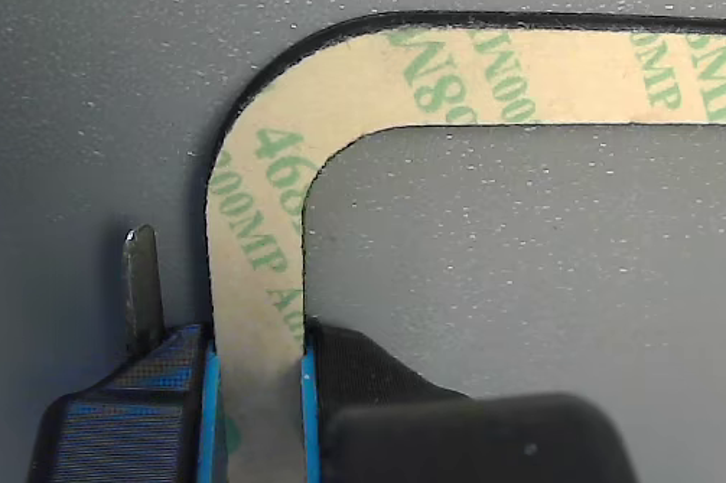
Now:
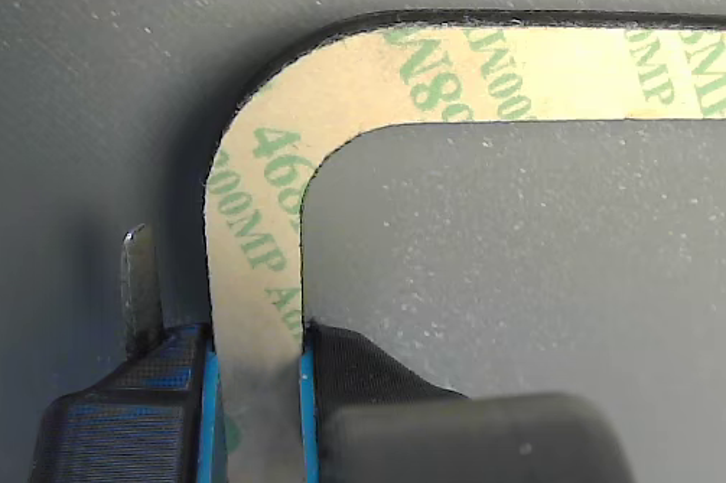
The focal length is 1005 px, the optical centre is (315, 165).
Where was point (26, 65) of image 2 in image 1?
out of view
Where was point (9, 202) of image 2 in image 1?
out of view
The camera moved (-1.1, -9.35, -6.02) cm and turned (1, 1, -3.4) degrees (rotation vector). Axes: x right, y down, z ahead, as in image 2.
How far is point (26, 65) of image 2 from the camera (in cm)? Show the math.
Same point in image 1: out of view, so can't triangulate
Depth: about 12.5 cm
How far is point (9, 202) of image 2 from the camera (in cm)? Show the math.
Same point in image 1: out of view, so can't triangulate
Depth: about 13.3 cm
